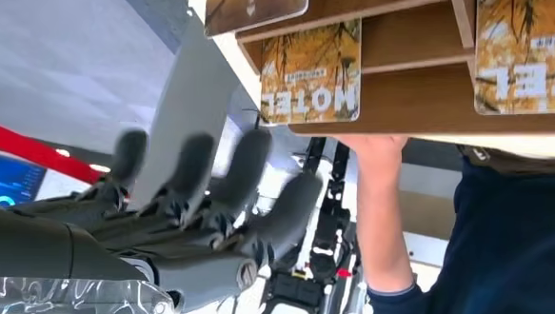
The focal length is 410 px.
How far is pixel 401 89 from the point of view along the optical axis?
19.4 cm

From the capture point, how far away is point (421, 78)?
0.191m

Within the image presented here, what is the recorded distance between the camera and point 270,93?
0.645 ft

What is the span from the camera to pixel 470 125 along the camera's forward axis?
170 mm

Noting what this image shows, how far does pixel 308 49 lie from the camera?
0.186m

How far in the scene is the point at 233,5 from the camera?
0.526 feet
